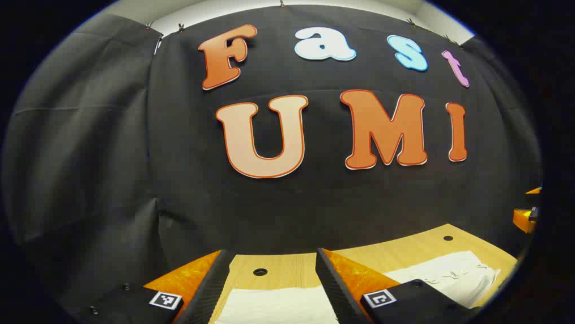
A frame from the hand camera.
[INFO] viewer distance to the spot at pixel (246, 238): 27.4 in
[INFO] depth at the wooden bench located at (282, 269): 23.6 in
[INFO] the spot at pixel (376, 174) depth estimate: 25.2 in
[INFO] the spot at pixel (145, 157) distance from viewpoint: 22.1 in
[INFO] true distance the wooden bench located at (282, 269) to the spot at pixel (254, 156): 20.4 in
